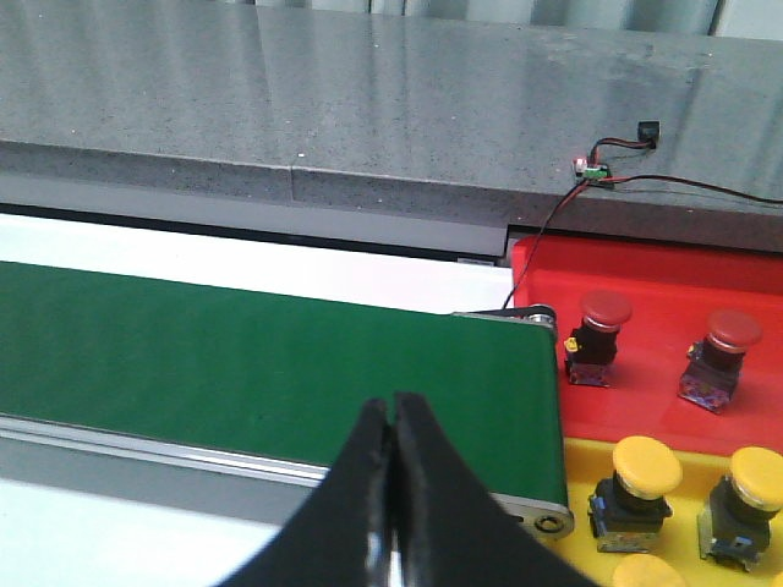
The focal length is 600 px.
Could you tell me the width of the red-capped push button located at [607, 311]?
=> Best guess: 35 mm.
